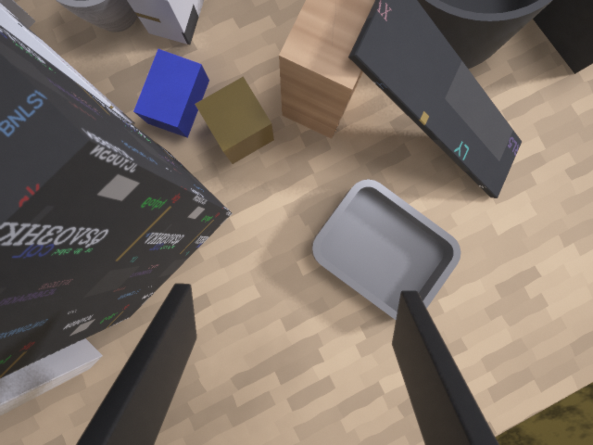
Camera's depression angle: 86 degrees
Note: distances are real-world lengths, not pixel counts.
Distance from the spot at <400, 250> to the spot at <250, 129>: 11.5 cm
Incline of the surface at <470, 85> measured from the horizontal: 33 degrees
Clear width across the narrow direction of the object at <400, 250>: 5.1 cm
